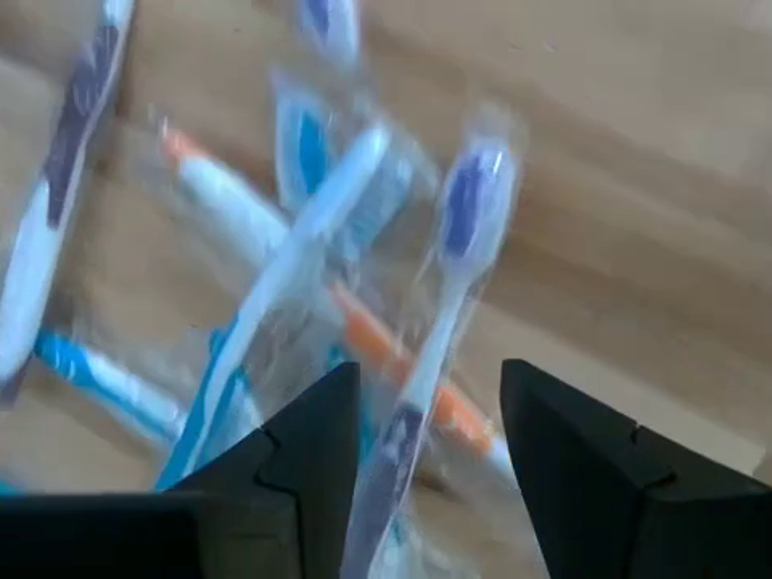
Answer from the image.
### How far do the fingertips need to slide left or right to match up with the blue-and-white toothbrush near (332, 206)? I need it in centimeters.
left: 2.4

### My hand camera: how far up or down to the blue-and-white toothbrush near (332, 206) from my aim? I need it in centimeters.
up: 3.2

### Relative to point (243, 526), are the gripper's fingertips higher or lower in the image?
higher

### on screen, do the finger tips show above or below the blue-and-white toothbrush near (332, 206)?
below

